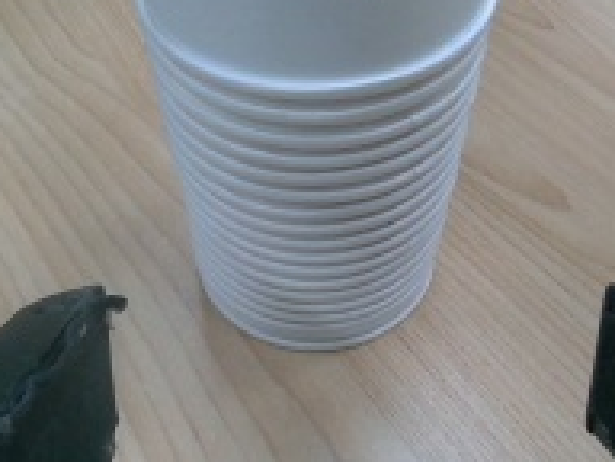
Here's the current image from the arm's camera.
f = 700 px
Question: Need depth of the point at (x=264, y=145) from the camera.
1) 2.7 inches
2) 5.3 inches
Answer: 2

Question: From this vantage point, how far off is the point at (x=571, y=206)?
1) 9.0 inches
2) 15.8 inches
3) 5.1 inches
Answer: 1

Question: Please tell me whether the point at (x=411, y=181) or the point at (x=395, y=322) is farther from the camera.
1) the point at (x=395, y=322)
2) the point at (x=411, y=181)
Answer: 1

Question: Can you tell how far the point at (x=533, y=402) is from the camera?
1) 15.7 inches
2) 7.3 inches
Answer: 2

Question: camera to the point at (x=510, y=312) distance pls
1) 8.0 inches
2) 14.5 inches
3) 26.1 inches
4) 47.0 inches
Answer: 1

Question: Tell me how far it is between the point at (x=411, y=181) and the point at (x=533, y=402).
1) 3.0 inches
2) 7.9 inches
3) 4.9 inches
Answer: 1

Question: Could you work out the distance between the point at (x=264, y=145) and the point at (x=510, y=312)?
1) 4.1 inches
2) 2.2 inches
Answer: 1

